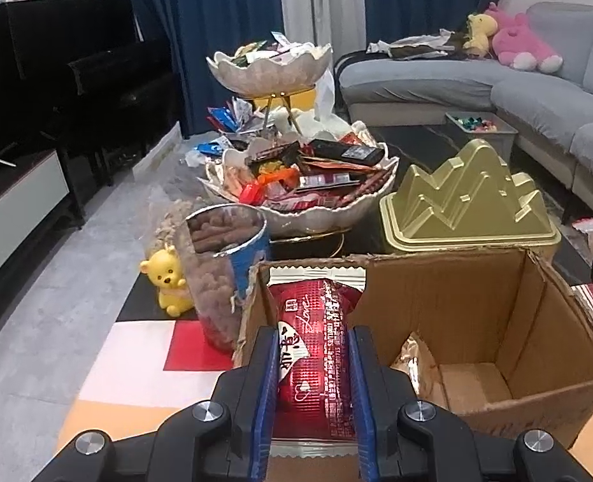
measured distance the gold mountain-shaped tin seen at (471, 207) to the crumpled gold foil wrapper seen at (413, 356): 167 millimetres
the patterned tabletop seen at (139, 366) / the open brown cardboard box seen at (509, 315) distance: 399 millimetres
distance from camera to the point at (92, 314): 1123 millimetres
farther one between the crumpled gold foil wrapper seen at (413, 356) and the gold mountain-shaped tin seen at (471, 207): The gold mountain-shaped tin
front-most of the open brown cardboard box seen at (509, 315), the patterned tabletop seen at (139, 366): The open brown cardboard box
